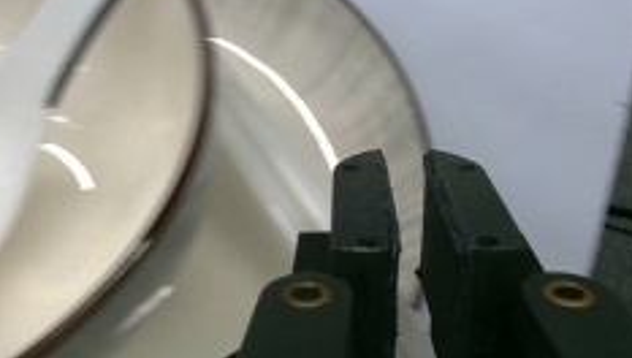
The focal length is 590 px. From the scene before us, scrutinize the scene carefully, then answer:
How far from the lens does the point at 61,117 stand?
0.13m

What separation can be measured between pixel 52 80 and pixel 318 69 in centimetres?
7.4

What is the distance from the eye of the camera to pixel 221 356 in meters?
0.14

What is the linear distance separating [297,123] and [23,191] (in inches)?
2.90

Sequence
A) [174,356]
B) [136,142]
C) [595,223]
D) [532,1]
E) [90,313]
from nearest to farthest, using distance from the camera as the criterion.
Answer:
[90,313] → [136,142] → [174,356] → [595,223] → [532,1]

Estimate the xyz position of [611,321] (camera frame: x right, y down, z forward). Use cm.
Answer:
(3.3, 1.6, 6.3)

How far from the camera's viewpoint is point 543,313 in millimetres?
65

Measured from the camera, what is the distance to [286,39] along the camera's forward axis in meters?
0.17

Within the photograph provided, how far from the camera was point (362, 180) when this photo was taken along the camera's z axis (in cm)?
9.8

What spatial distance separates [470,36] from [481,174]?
12.0cm

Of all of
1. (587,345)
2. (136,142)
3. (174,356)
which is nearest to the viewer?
(587,345)

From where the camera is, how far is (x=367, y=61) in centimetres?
15.9

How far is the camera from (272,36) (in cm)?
17.4

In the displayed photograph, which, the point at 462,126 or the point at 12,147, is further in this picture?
the point at 462,126

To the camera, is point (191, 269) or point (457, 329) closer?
point (457, 329)

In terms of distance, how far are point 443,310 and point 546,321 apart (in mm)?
23

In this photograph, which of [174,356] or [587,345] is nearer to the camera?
[587,345]

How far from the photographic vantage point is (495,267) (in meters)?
0.08

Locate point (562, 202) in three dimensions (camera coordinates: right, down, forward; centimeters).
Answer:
(7.5, 0.7, 17.4)

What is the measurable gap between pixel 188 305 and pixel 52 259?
0.04 metres

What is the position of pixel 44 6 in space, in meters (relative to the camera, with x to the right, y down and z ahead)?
(-0.052, -0.033, 0.115)

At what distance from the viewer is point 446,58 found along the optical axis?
0.20m

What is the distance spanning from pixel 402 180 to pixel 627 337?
7.6 centimetres
